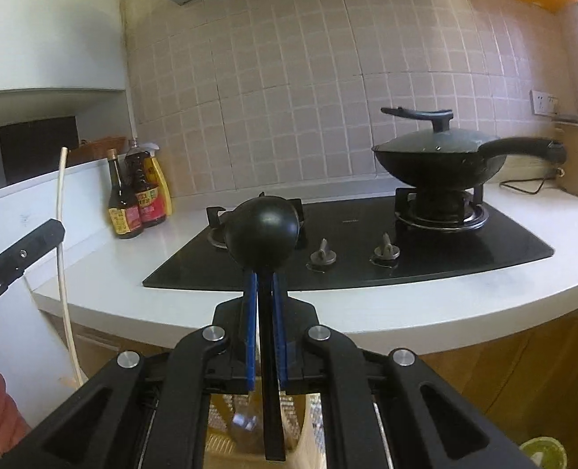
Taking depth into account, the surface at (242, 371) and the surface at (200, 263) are 45.0 centimetres apart.
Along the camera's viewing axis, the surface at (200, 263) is 49.1 centimetres out.
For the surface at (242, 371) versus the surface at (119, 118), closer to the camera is the surface at (242, 371).
